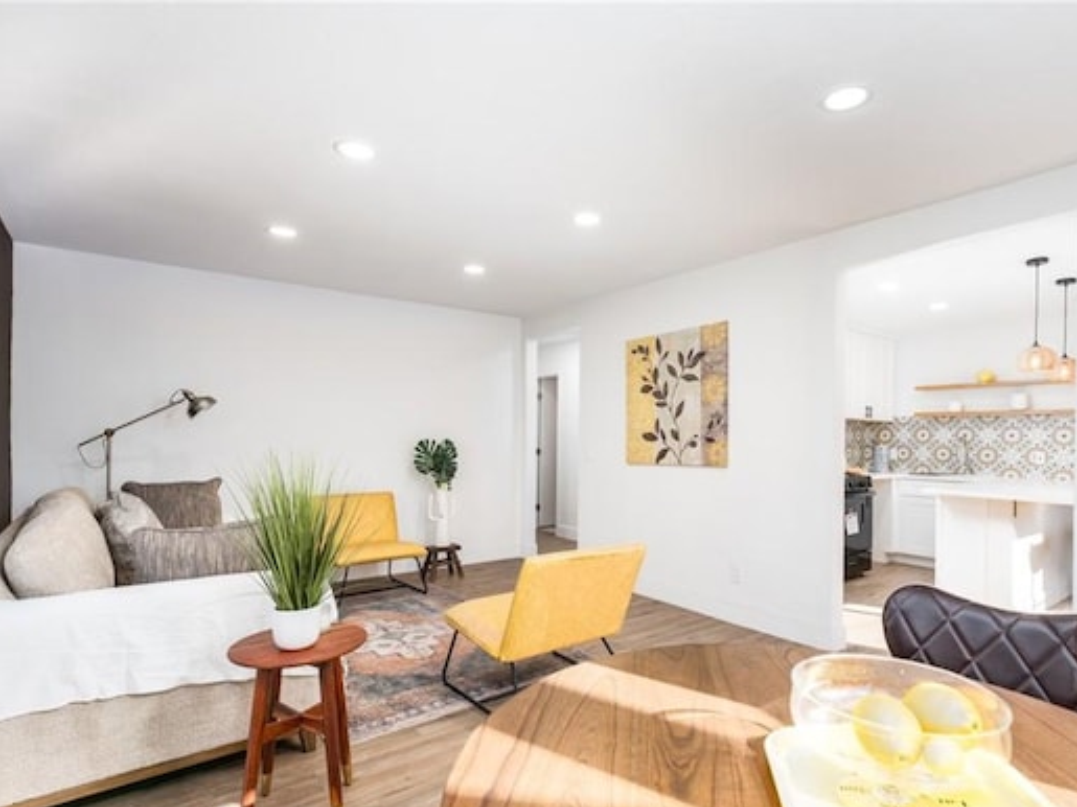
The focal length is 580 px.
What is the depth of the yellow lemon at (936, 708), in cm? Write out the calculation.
Edges: (903, 703), (978, 711)
Physical size ≈ 10.2 cm
Apparent size = √((978 - 903)² + (711 - 703)²) = 75 px
Depth = focal length · physical size / apparent size = 580 · 10.2 / 75 = 78.9 cm
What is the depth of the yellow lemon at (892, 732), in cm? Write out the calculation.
Edges: (887, 693), (887, 764)
Physical size ≈ 9.4 cm
Apparent size = 764 - 693 = 71 px
Depth = focal length · physical size / apparent size = 580 · 9.4 / 71 = 76.8 cm
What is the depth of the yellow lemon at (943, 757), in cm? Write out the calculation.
Edges: (921, 754), (965, 754)
Physical size ≈ 5.7 cm
Apparent size = 965 - 921 = 44 px
Depth = focal length · physical size / apparent size = 580 · 5.7 / 44 = 75.1 cm
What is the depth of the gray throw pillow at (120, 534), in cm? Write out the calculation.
Edges: (110, 497), (134, 582)
Physical size ≈ 35.6 cm
Apparent size = √((134 - 110)² + (582 - 497)²) = 88 px
Depth = focal length · physical size / apparent size = 580 · 35.6 / 88 = 234.6 cm
